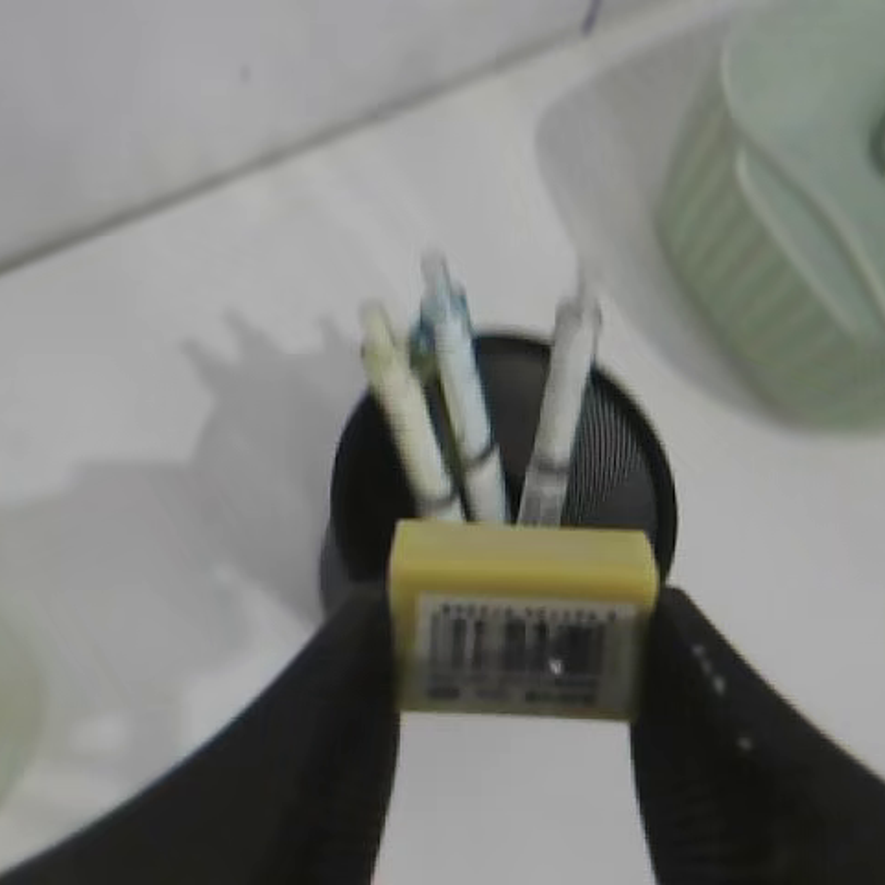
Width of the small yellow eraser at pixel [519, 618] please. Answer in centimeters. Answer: 3.0 centimetres
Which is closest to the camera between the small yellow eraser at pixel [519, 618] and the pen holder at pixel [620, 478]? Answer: The small yellow eraser
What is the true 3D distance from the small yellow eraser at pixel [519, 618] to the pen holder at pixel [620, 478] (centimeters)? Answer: 12.2 centimetres
